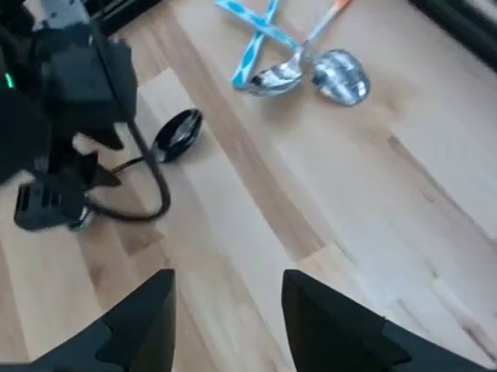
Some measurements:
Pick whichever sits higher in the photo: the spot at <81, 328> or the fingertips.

the fingertips

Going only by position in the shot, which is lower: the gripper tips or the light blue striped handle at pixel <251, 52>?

the gripper tips

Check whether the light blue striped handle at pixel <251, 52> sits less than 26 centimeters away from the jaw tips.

no

